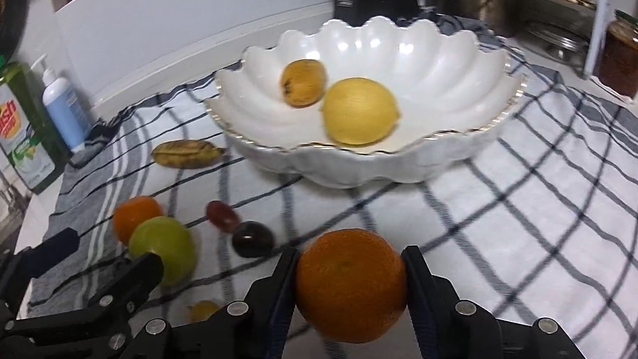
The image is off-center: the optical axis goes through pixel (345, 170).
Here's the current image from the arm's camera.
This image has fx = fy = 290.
Q: Find the lemon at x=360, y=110 in the camera frame (x right, y down, z forward) and report its coordinates in m.
A: (0.008, -0.051, 0.214)
